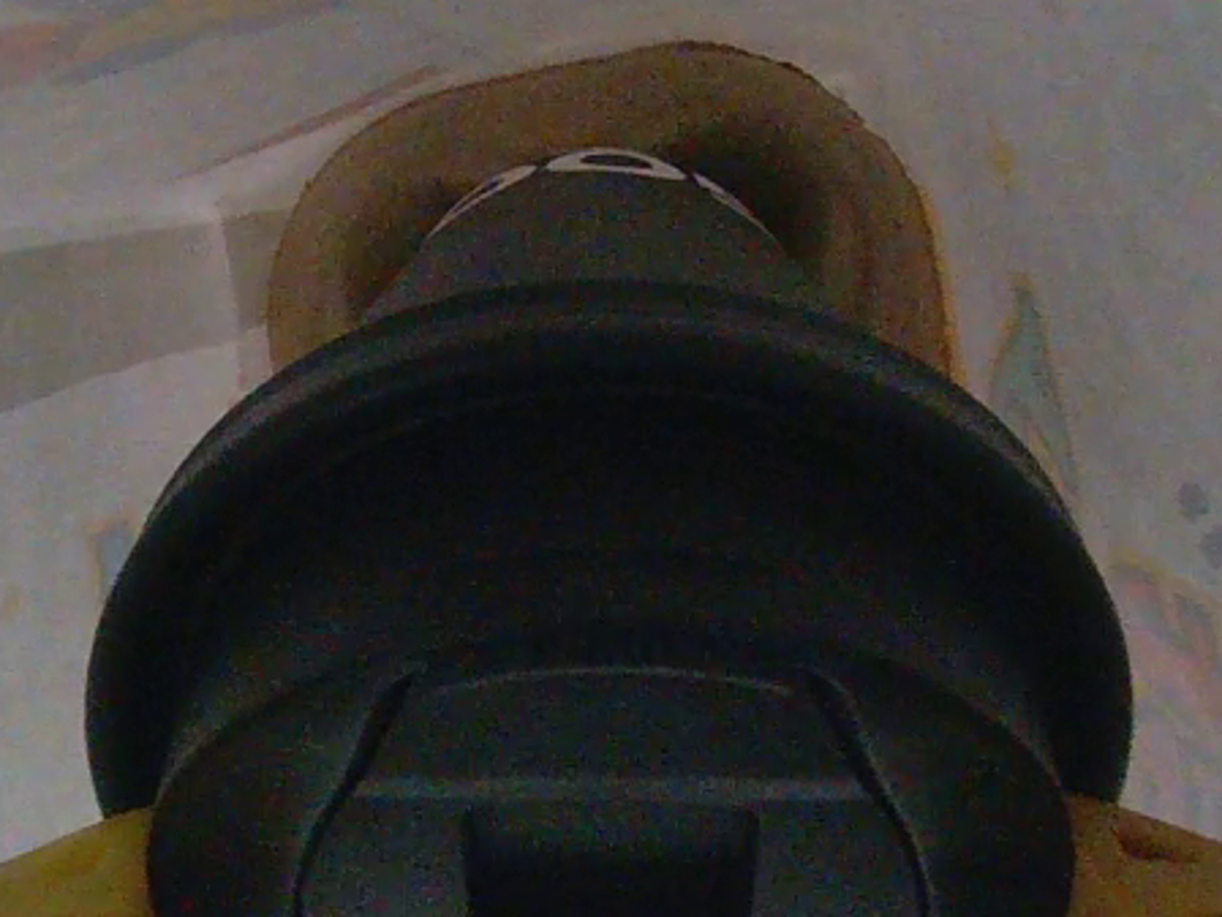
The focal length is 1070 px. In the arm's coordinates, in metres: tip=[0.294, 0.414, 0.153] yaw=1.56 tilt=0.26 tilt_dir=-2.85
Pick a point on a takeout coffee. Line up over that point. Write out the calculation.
Takeout coffee: pixel (608, 706)
Spot straight below the gripper: (611, 866)
Error right in the picture ~ 0.002 m
Error up in the picture ~ 0.025 m
Picture right, in the arm's axes = (cos(yaw), sin(yaw)) = (cos(1.56), sin(1.56)) = (0.011, 1.000)
Picture up, in the arm's axes = (-sin(yaw), cos(yaw)) = (-1.000, 0.011)
Move = error right * picture right + error up * picture up = 0.002 * (0.011, 1.000) + 0.025 * (-1.000, 0.011) = (-0.025, 0.002) m
Goal = tip + move = (0.294, 0.414) + (-0.025, 0.002) = (0.269, 0.416) m
Distance to move = sqrt((-0.025)**2 + 0.002**2) = 0.025 m
Already lined up (within 0.02 m)? 0.025 >= 0.02, so no
